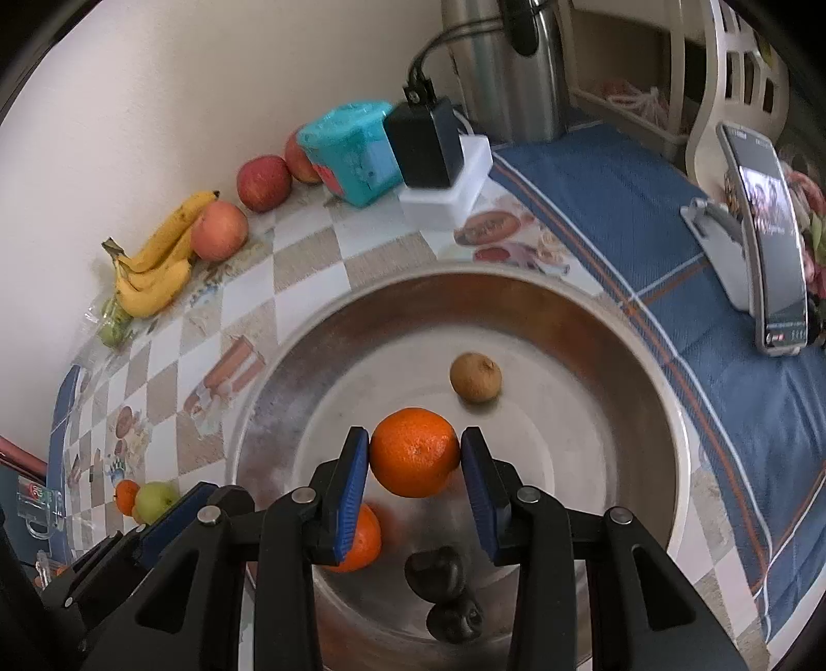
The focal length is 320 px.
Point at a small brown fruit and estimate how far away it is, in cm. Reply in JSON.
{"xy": [474, 373], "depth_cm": 15.0}
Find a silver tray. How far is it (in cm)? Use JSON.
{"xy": [586, 420], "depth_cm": 14.3}
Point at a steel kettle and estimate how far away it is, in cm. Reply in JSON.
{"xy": [500, 94], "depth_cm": 23.9}
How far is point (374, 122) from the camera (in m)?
0.21
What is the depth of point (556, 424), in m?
0.15
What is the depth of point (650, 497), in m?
0.10
